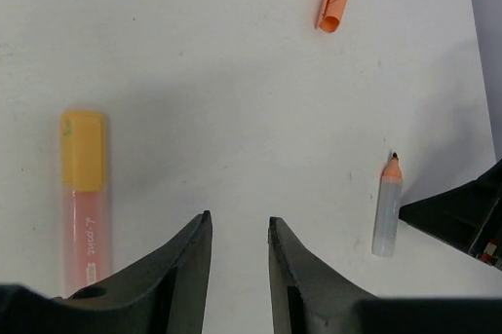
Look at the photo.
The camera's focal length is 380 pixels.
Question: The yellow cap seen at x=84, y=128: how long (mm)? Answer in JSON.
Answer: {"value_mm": 45}

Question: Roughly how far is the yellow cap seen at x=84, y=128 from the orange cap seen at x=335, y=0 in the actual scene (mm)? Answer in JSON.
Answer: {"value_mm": 225}

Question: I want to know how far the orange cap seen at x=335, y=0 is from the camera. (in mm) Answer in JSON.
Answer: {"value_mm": 311}

